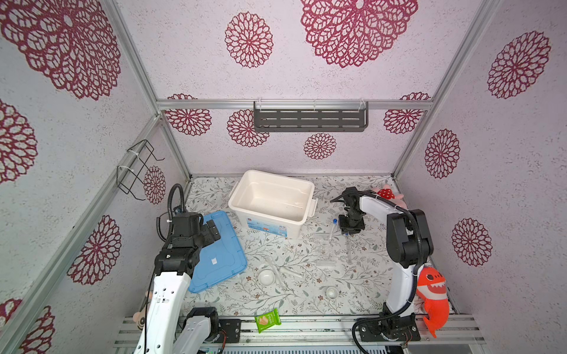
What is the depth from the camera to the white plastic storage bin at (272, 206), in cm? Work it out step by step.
Edges: (267, 237), (276, 176)
Physical span ≈ 28.0 cm
Apparent span = √((276 − 267)² + (237 − 176)²) = 62 px
Focal length ≈ 220 px
Distance = focal length × physical span / apparent span = 220 × 28.0 / 62 = 99.4 cm
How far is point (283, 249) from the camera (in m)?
0.95
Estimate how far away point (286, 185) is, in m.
0.99
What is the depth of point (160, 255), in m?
0.50
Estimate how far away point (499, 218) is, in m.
0.69
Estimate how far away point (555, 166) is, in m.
0.55
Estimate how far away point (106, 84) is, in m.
0.70
